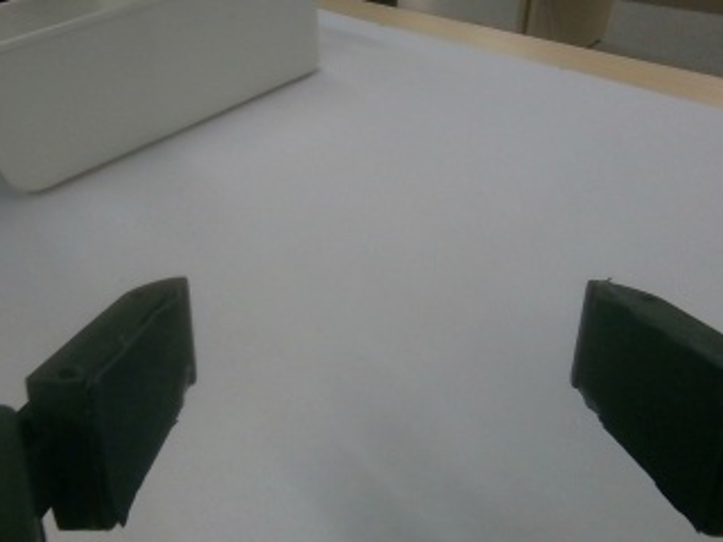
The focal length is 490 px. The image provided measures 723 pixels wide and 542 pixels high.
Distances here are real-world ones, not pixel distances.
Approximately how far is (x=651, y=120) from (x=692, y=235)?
0.383 ft

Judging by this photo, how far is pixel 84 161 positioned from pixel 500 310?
11.43 inches

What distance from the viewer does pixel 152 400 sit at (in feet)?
0.255

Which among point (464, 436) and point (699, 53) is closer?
point (464, 436)

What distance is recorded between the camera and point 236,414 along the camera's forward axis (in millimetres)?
198

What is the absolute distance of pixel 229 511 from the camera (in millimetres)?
171

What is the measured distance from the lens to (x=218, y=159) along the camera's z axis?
0.338m

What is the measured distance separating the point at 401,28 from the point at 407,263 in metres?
0.375

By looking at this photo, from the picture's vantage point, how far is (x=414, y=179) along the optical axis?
305 millimetres

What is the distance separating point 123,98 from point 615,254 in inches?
12.49

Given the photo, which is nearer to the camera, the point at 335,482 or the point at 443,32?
the point at 335,482

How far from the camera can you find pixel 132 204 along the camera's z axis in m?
0.308

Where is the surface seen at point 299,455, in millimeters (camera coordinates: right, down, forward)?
(-24, 70, 185)

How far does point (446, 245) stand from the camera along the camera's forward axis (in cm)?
26.1

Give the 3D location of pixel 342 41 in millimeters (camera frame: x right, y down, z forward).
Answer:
(-19, -222, 474)

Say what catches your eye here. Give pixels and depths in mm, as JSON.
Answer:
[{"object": "white counter", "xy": [403, 213], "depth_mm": 283}, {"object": "white plastic bin", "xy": [132, 77], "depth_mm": 322}]

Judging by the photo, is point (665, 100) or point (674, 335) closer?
point (674, 335)

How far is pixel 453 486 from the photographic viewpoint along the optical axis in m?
0.173
